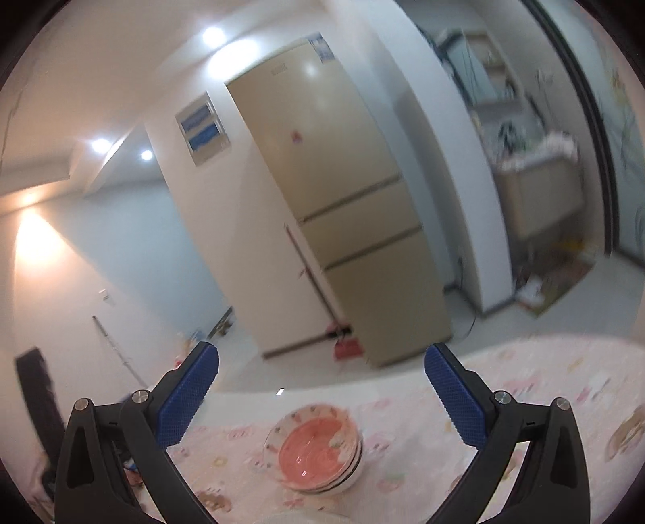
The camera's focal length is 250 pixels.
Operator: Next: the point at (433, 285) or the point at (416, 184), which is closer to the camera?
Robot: point at (433, 285)
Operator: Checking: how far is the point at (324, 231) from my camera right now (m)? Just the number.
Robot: 1.09
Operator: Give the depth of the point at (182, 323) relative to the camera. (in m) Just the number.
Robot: 2.64
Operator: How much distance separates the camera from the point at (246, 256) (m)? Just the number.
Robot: 1.71
